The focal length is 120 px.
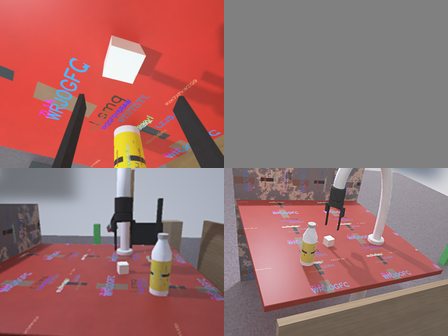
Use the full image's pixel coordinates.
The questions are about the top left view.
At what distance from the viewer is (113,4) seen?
0.136 metres

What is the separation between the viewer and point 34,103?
22.9 cm

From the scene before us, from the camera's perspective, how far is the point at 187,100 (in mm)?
220

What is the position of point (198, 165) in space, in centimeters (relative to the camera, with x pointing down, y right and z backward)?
(31.3, 33.2, -46.3)

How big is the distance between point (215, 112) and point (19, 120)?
0.397 m

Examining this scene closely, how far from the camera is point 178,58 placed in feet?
0.565

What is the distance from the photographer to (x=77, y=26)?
5.90 inches

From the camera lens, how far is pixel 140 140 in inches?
9.84

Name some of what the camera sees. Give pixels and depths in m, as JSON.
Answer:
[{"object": "block", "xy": [123, 60], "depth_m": 0.134}]

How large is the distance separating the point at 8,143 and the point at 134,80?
354mm

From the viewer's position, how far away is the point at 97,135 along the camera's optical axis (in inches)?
11.33

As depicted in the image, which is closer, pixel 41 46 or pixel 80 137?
pixel 41 46

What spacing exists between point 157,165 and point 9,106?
1.406 feet

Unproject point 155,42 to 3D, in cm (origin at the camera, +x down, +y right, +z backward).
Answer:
(-5.4, 5.7, -16.0)

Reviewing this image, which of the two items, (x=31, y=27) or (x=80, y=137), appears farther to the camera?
(x=80, y=137)

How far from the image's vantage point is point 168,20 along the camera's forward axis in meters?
0.144

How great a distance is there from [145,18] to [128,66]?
0.061 metres
